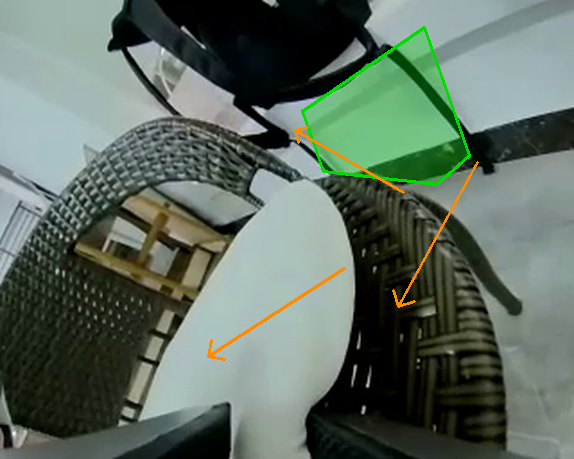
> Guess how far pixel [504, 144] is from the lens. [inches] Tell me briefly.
From the lens, pixel [504, 144] is about 18.6 inches away.
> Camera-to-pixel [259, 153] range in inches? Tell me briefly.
Seen from the camera, pixel [259, 153] lies at a depth of 10.8 inches.
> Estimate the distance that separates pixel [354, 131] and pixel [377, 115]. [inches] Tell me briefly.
The Euclidean distance from pixel [354, 131] to pixel [377, 115] measures 3.1 inches.
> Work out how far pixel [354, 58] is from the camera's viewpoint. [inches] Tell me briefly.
In this image, the depth of pixel [354, 58] is roughly 17.5 inches.
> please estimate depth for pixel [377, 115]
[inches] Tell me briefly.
The depth of pixel [377, 115] is 22.7 inches.
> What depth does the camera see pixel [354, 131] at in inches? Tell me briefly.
Pixel [354, 131] is at a depth of 25.4 inches.
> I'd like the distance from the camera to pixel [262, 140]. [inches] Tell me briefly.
The estimated depth of pixel [262, 140] from the camera is 25.7 inches.
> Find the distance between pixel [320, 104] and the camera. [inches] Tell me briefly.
Pixel [320, 104] lies at roughly 23.9 inches from the camera.
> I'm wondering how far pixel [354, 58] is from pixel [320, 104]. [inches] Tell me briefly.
A straight line from pixel [320, 104] to pixel [354, 58] would be 6.7 inches long.
